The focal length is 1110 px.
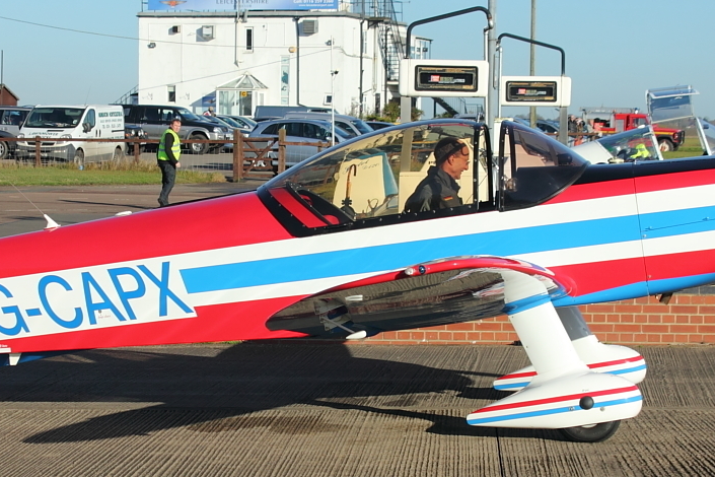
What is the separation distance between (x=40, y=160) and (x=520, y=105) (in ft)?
77.2

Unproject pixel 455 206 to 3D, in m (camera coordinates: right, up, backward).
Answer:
(0.63, 0.20, -7.15)

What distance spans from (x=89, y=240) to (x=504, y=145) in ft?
9.15

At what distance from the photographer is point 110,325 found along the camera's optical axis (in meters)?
7.23

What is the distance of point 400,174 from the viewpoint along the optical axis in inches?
283

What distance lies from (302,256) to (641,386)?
314cm

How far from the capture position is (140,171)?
1324 inches

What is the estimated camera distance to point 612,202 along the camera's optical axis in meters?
7.21

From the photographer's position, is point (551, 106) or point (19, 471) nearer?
point (19, 471)

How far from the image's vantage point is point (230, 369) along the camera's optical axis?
9593 mm

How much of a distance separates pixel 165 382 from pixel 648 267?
404 centimetres

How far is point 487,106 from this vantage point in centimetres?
1538

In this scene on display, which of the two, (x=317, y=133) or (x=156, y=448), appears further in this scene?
(x=317, y=133)

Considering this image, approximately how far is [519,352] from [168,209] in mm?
3957

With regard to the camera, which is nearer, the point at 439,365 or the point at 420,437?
the point at 420,437

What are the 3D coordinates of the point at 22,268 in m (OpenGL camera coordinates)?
(-2.23, -0.20, -7.27)

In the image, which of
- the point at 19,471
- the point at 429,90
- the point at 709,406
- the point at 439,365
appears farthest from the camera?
the point at 429,90

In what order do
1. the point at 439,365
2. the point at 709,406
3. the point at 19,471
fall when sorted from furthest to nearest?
1. the point at 439,365
2. the point at 709,406
3. the point at 19,471

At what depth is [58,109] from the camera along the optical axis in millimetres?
39429

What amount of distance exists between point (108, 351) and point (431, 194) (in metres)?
4.49

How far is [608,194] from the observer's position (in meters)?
7.22

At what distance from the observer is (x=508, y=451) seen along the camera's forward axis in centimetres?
701

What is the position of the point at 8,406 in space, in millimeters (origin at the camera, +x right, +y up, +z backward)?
(-2639, -1270, -8241)
